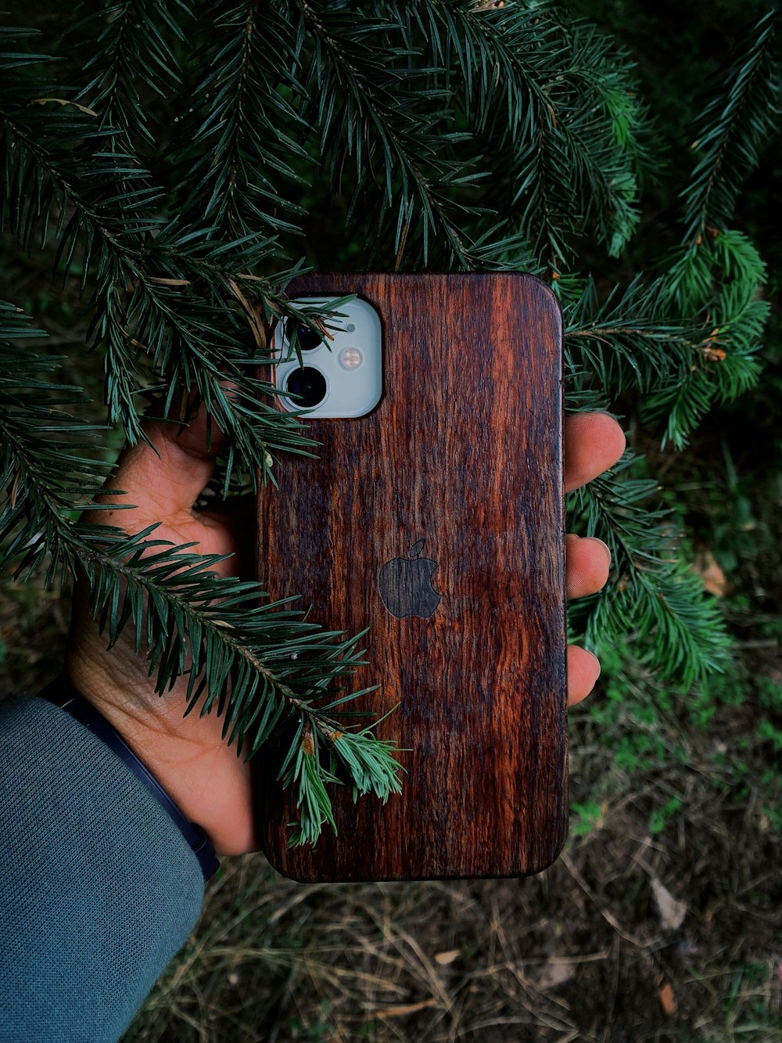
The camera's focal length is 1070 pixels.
**Tell me the distance from the viewpoint to the small pine sprig at (644, 582).**
11.5 inches.

**From where this photo was taken, how far away is the dual camera lens at (305, 375)?**
10.8 inches.

**depth of the smartphone**
10.6 inches.

**What's the distance from my viewpoint to the spot at (590, 147)?**
10.5 inches.

**How far is it from the small pine sprig at (644, 582) over to the smartphone at (434, 566)?**
2.5 inches.

**Straight-line distance, the dual camera lens at (305, 375) to the spot at (377, 537)?**
1.8 inches.

**I want to know how far the spot at (403, 708) is from the camera.**
10.6 inches.

**distance from the spot at (620, 550) to the spot at (403, 708)?**
2.9 inches.

